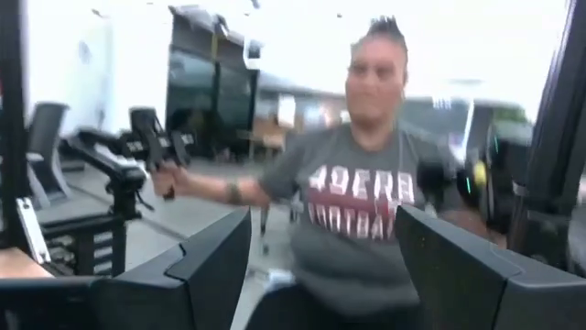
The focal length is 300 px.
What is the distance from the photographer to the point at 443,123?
12.415ft

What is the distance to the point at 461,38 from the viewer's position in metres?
3.52

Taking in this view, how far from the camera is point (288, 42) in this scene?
4569mm

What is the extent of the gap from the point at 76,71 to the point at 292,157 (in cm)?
366.4

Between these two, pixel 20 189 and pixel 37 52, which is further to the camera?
pixel 37 52

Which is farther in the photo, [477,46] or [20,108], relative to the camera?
[477,46]

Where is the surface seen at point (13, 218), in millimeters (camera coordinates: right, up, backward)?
(-599, -107, -622)

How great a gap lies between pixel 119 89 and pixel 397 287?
13.159ft

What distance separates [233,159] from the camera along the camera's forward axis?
5.21 m

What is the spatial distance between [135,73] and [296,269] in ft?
12.74

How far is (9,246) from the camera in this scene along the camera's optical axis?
24.78 inches

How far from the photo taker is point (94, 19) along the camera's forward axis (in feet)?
11.05

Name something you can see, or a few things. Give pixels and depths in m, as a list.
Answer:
- person [358, 206]: 0.688 m

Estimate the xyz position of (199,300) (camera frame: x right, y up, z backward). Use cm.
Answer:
(-2.1, -2.9, -6.4)

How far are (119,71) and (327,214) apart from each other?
153.16 inches

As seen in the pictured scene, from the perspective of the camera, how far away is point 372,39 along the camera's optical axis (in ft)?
2.13

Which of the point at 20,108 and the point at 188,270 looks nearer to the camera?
the point at 188,270

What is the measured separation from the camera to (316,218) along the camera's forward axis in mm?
739
